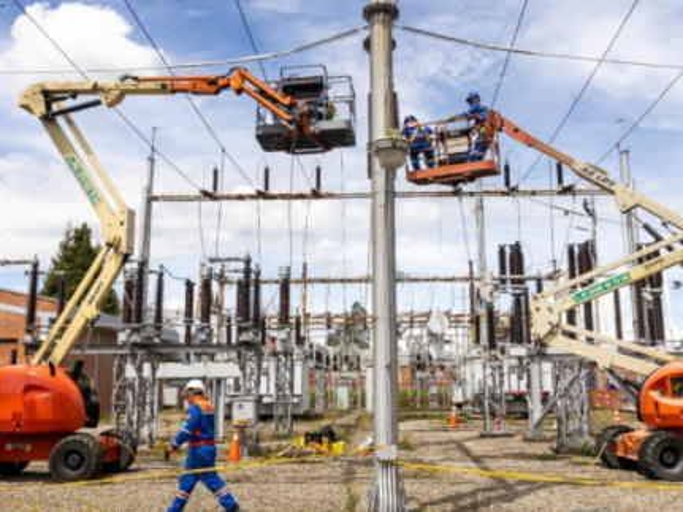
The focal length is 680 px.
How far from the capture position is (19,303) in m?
36.7

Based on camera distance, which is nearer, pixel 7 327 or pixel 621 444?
pixel 621 444

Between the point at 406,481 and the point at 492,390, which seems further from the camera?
the point at 492,390

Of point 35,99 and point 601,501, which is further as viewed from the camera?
point 35,99

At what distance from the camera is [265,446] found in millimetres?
20054

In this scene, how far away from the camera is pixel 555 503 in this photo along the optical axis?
10082mm

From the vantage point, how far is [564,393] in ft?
58.2

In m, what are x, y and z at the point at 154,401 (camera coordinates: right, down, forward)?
(-5.56, 4.35, 20.70)

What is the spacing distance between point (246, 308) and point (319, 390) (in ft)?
50.4

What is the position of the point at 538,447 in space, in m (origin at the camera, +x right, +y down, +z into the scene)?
(5.34, 5.21, 18.34)

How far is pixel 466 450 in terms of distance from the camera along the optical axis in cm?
1760

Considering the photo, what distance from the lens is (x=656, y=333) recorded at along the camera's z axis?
26.1m

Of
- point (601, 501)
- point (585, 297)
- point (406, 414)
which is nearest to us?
point (601, 501)

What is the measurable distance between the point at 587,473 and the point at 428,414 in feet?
72.5

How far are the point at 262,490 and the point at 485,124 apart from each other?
28.3 feet

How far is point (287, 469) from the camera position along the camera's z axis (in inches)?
552

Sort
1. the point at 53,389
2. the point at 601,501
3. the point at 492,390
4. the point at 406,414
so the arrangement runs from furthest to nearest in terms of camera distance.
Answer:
the point at 406,414, the point at 492,390, the point at 53,389, the point at 601,501

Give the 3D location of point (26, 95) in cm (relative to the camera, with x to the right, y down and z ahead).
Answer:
(-638, -325, 1422)

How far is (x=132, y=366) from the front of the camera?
20498 mm

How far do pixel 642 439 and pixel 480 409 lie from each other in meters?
21.4

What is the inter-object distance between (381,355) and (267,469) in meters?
6.62

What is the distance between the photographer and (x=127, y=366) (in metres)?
20.4

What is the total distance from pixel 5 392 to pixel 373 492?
7.35 meters
